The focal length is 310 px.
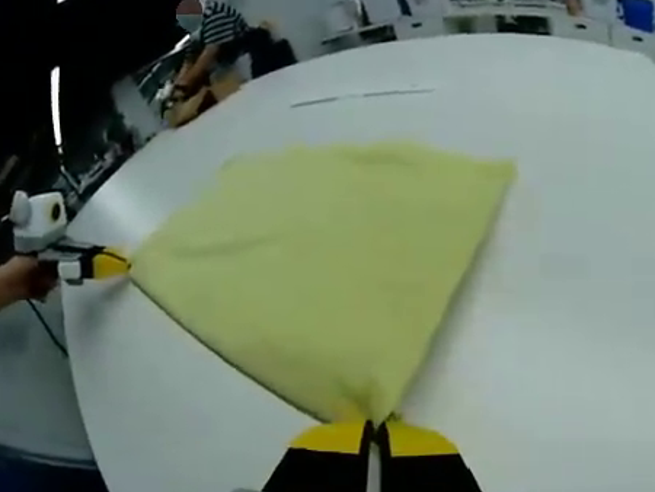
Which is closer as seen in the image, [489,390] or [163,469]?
[489,390]

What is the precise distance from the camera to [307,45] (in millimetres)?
2397

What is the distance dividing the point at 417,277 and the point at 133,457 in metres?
0.230

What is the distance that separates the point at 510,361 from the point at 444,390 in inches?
1.29

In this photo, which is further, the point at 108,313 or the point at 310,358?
the point at 108,313

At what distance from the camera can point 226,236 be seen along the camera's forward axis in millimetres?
274

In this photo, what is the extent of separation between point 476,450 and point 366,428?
0.163 feet

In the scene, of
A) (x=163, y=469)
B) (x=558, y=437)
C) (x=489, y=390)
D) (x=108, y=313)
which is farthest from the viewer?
(x=108, y=313)

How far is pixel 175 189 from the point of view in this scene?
0.490 m

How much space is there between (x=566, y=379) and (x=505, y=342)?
3.5 centimetres

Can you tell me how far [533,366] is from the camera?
10.6 cm

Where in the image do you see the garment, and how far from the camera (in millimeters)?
[323,252], 203 millimeters

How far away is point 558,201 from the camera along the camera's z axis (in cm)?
16.4

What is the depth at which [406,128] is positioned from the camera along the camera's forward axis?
0.311 meters

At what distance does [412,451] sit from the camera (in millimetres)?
75

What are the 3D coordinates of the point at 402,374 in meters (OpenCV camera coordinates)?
(0.032, 0.056, 0.124)

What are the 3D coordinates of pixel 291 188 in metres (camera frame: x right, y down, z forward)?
(-0.035, -0.055, 0.291)

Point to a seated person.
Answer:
(210, 35)

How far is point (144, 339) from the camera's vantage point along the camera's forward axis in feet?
0.750
